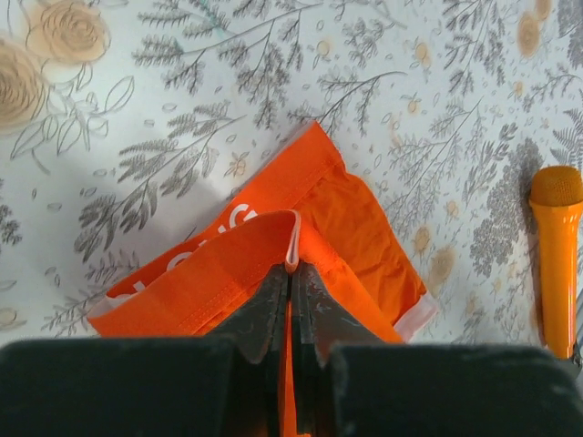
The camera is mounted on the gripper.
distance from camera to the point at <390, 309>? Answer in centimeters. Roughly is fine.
30

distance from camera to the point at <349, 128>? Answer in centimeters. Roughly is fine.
27

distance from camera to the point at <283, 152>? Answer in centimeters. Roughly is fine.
24

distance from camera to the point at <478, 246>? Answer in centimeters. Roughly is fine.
37

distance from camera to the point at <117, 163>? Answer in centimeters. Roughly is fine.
19

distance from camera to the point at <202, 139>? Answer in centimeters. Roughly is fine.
21

